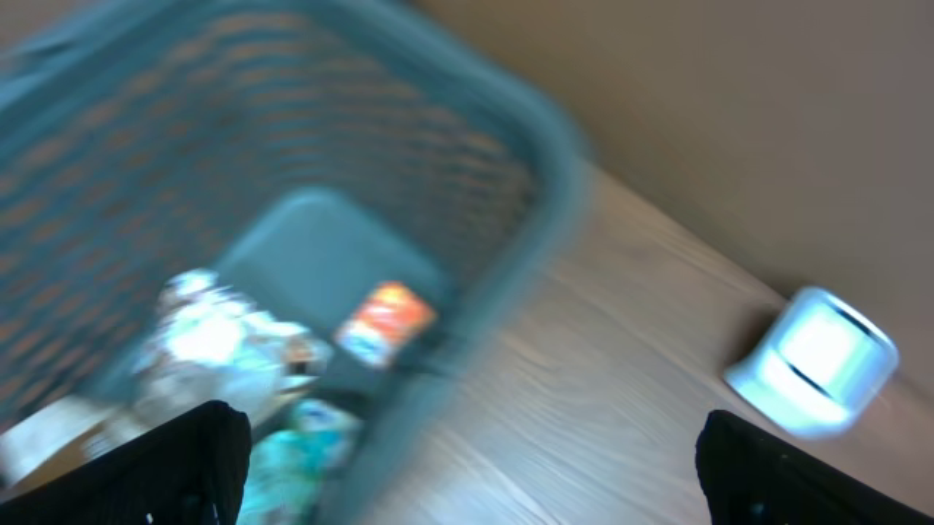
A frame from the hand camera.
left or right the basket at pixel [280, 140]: left
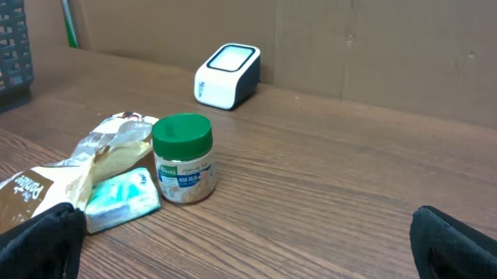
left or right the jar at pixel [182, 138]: left
